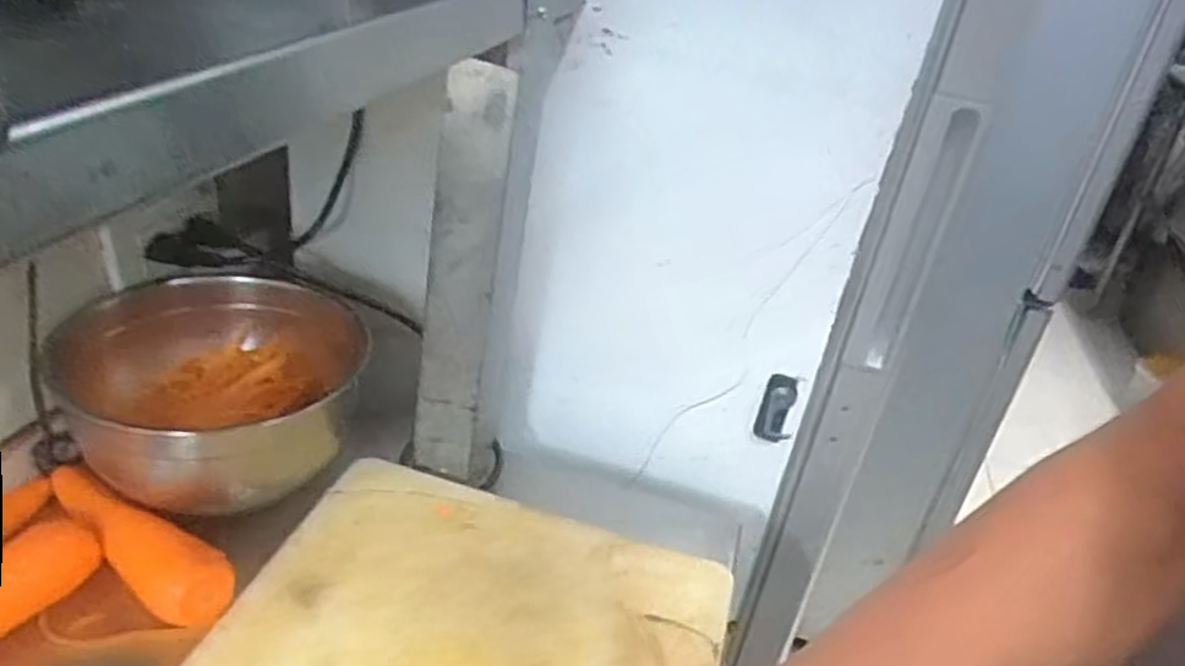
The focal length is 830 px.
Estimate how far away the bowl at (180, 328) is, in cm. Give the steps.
Endpoints: (41, 355), (369, 355)
Physical size ≈ 24.4 cm
Size in the image = 369 - 41 = 328 px
Depth = focal length · physical size / size in the image = 830 · 24.4 / 328 = 61.7 cm
